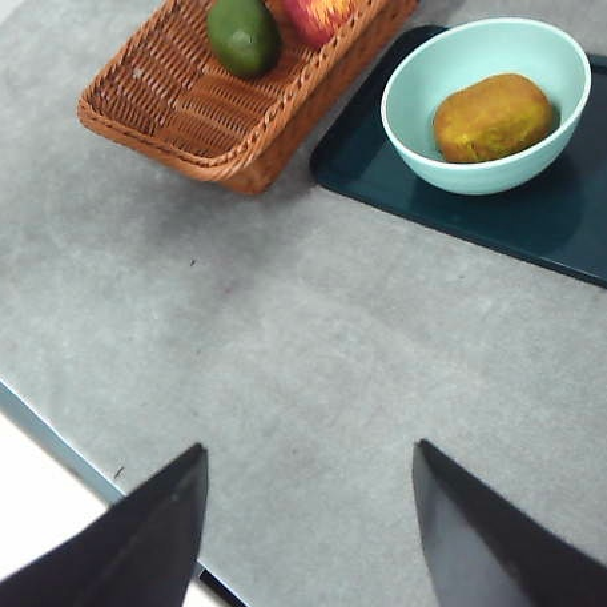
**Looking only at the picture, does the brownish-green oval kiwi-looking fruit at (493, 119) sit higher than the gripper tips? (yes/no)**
Yes

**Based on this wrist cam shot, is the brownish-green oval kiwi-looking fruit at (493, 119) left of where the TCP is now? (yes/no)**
No

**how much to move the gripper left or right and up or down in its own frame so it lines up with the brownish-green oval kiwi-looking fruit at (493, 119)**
11.1 cm to the right, then 5.3 cm up

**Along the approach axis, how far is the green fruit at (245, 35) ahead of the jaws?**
41.7 cm

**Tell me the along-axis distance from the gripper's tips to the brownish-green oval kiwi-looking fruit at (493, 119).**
27.6 cm

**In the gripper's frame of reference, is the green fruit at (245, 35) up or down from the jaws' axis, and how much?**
10.8 cm up

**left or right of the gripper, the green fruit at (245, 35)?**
Left

